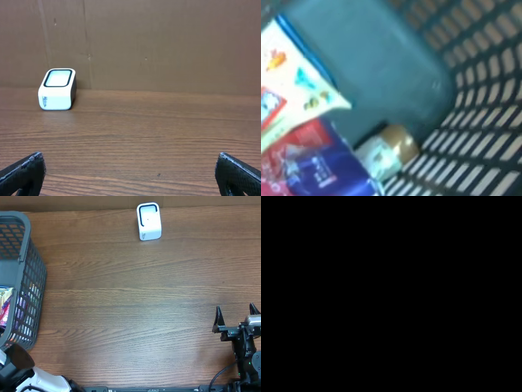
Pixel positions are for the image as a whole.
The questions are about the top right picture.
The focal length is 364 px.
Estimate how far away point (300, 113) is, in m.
0.37
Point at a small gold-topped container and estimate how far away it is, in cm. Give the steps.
Pixel: (387, 148)
Opposite edges: (375, 135), (401, 169)
Apparent span = √((401 - 375)² + (169 - 135)²) = 43 px
Physical span ≈ 4.7 cm
Distance from the camera = focal length · physical span / apparent span = 364 · 4.7 / 43 = 39.8 cm
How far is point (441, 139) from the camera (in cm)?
40.3
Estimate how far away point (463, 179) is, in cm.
29.2
